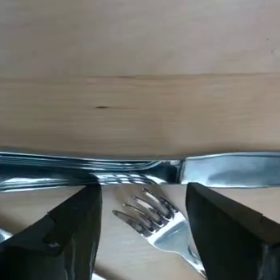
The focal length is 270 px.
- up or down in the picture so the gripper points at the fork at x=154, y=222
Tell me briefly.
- The gripper should go down.
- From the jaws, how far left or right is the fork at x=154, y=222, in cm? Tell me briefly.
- 1.0cm right.
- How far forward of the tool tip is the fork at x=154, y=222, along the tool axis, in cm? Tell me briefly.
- Roughly 0.6cm.
